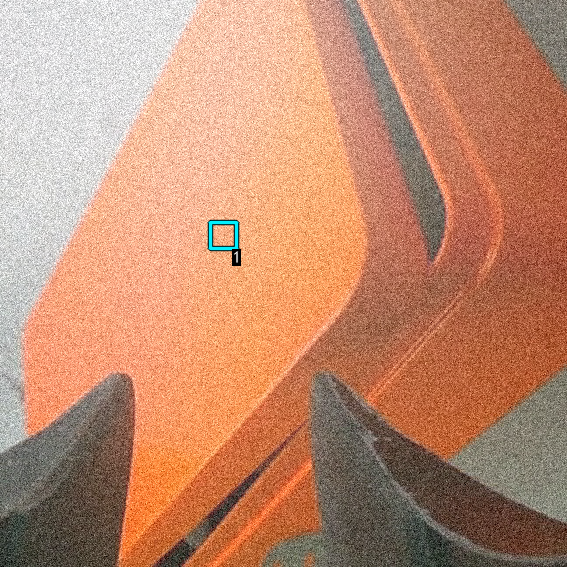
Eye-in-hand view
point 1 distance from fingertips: 76 millimeters
